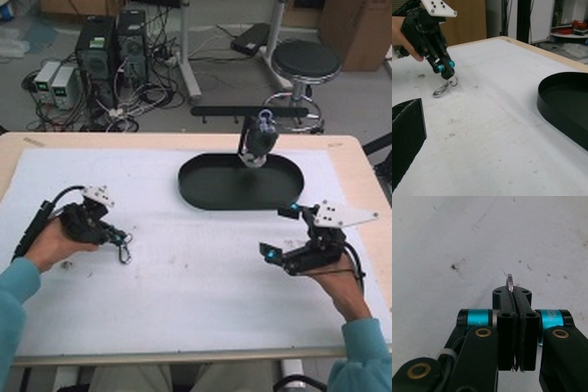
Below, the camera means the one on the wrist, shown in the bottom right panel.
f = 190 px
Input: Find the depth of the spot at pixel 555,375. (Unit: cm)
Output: 7.0 centimeters.
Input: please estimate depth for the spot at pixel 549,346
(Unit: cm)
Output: It's about 6.7 centimeters away.
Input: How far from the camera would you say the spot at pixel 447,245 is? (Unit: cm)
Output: Estimated at 15.2 centimeters.
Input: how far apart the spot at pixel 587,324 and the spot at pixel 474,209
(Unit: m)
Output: About 0.132 meters.
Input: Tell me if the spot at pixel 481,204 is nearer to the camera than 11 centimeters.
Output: nope
